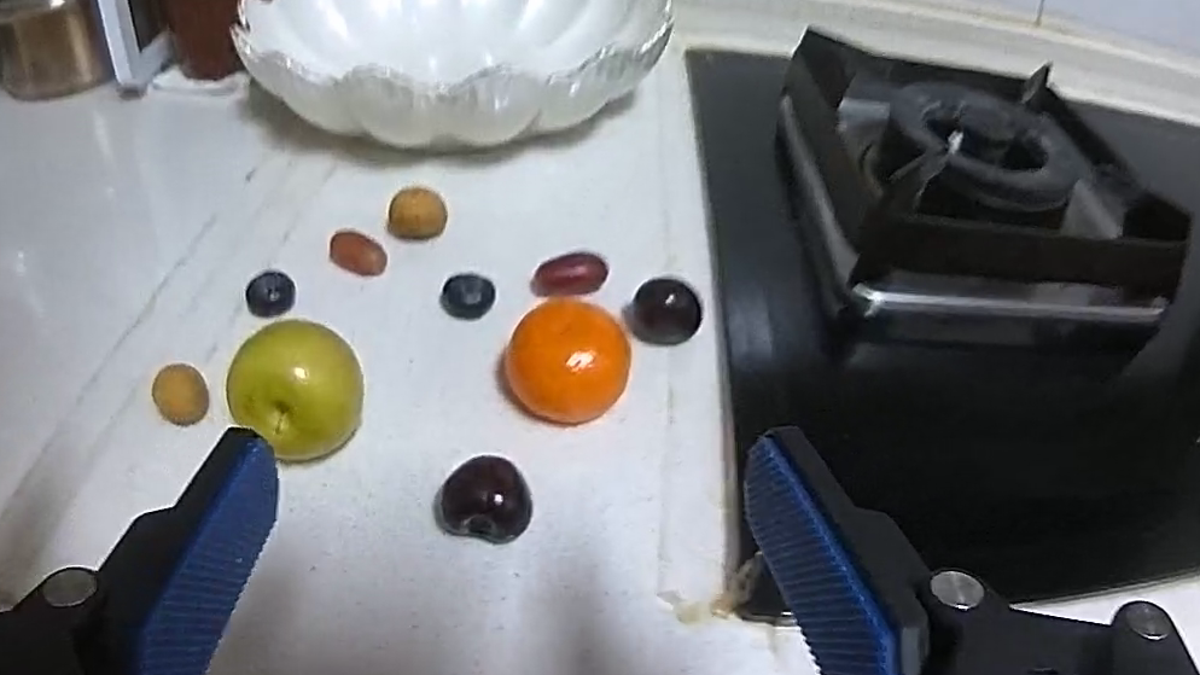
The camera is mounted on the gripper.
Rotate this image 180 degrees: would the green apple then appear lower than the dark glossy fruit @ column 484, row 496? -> yes
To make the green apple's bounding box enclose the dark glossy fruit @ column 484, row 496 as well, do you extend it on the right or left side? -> right
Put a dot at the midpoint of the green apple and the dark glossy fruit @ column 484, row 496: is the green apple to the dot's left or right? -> left
